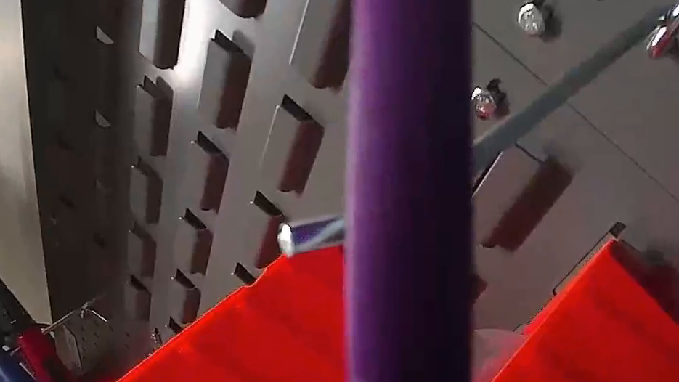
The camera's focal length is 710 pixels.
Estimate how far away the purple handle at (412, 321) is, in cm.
8.0
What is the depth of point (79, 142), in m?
0.504
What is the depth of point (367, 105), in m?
0.075
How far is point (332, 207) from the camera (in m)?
0.345
